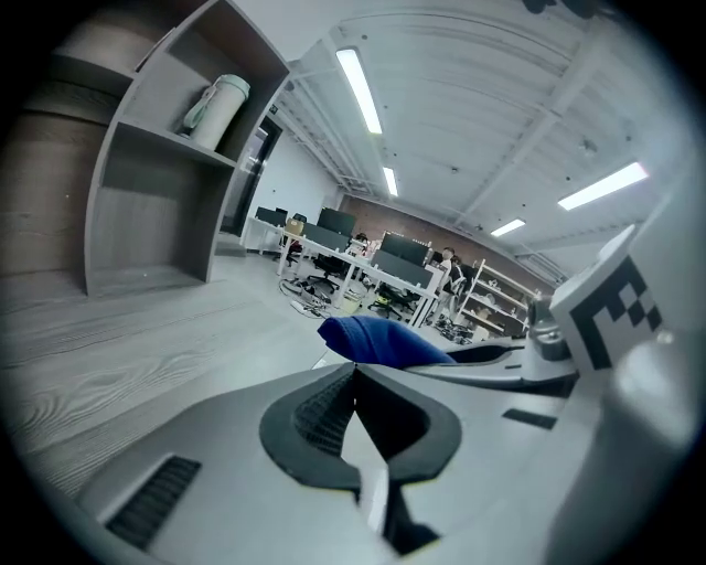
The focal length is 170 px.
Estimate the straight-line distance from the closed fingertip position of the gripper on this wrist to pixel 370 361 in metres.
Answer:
0.024

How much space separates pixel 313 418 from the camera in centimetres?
6.3

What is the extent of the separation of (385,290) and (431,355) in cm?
290.3

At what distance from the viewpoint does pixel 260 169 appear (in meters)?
2.619

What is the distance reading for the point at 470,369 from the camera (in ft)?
0.293

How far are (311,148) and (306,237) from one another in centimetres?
232.2

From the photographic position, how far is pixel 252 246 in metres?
3.182

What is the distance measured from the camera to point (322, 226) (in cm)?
249.2

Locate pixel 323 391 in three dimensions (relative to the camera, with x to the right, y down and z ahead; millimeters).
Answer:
(-13, 52, 71)

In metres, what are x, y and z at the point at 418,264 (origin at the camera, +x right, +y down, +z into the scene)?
(0.860, -0.225, 2.029)

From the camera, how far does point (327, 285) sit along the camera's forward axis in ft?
10.415

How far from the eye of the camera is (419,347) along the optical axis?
0.434 ft

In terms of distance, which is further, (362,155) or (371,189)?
(371,189)

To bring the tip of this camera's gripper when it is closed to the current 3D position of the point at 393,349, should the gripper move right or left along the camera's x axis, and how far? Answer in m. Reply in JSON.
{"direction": "right", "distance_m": 0.028}

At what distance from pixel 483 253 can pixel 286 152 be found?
5.567 meters

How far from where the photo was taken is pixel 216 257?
7.347 feet

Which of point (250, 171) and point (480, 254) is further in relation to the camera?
point (480, 254)

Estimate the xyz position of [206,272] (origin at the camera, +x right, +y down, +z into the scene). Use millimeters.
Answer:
(-331, -23, 312)

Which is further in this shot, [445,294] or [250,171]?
[445,294]

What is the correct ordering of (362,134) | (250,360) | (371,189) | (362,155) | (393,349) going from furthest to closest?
(371,189), (362,155), (362,134), (250,360), (393,349)

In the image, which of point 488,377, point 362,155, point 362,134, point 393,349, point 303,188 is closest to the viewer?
point 488,377

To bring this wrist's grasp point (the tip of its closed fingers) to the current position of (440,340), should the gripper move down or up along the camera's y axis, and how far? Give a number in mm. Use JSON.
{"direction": "down", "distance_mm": 1044}

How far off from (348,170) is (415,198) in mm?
1922

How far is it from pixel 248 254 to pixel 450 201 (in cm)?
467.8

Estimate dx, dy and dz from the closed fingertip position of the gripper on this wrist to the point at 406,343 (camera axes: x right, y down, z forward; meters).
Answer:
(0.040, 0.001, 0.026)

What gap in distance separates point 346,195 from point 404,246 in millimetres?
3733

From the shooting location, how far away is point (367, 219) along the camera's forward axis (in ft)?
15.766
